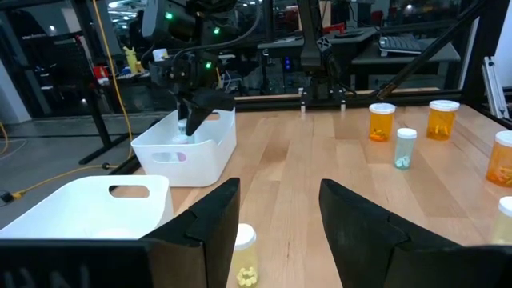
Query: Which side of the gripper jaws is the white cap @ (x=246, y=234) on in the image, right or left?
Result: Left
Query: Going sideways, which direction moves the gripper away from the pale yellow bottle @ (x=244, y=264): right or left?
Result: Right
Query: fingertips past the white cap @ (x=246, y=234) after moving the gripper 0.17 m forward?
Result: Yes
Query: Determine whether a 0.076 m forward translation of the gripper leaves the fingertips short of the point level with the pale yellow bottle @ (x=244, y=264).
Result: Yes
